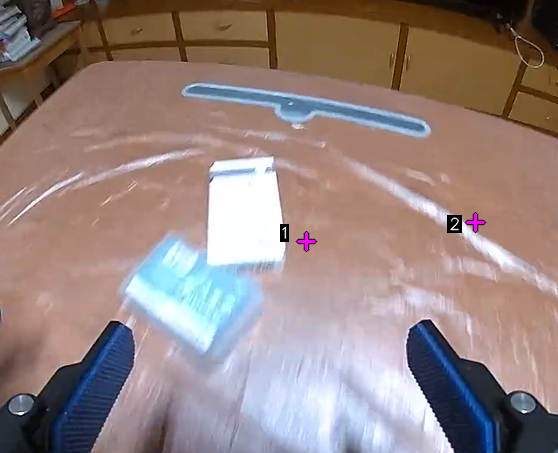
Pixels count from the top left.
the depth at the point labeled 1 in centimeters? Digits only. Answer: 26.4
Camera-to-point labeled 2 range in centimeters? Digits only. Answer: 27.0
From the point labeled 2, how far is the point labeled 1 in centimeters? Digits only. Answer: 14.0
